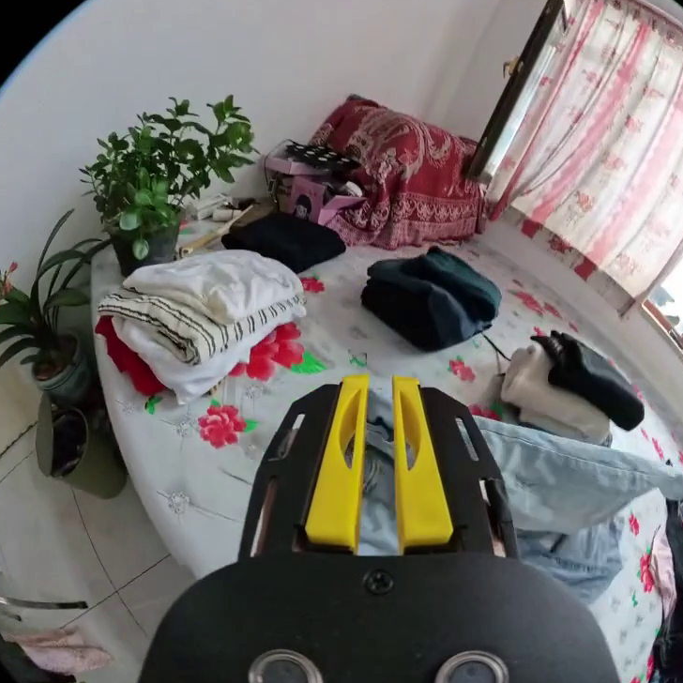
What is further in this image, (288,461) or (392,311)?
(392,311)

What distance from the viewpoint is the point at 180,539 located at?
235mm

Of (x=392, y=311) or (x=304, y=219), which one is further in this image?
(x=304, y=219)

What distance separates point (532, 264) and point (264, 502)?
5.740 feet

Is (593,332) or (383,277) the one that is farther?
(593,332)

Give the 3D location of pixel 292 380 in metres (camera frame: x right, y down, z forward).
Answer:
(-0.087, 0.066, 0.459)

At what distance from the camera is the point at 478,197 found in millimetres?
1280

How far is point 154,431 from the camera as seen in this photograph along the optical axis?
12.95 inches

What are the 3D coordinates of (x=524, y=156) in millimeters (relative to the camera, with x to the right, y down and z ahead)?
(927, -1064, 1022)

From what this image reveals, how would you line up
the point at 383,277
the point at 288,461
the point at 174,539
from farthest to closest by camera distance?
the point at 383,277, the point at 174,539, the point at 288,461

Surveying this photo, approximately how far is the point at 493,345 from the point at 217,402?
0.71m

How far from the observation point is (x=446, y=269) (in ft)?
1.69

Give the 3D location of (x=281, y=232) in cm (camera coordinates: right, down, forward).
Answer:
(-18.2, -32.3, 75.2)

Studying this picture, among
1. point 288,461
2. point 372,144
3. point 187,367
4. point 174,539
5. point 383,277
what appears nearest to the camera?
point 288,461

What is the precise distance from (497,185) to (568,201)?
1.362 feet

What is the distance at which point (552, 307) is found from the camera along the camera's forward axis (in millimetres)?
1140

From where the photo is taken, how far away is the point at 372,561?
44mm

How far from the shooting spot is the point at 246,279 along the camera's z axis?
0.41m

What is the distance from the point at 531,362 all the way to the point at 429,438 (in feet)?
1.76

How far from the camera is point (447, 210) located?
115.6cm

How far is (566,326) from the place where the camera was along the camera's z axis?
1016 millimetres

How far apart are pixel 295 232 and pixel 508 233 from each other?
1295 mm

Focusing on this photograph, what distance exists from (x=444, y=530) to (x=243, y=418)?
0.38m
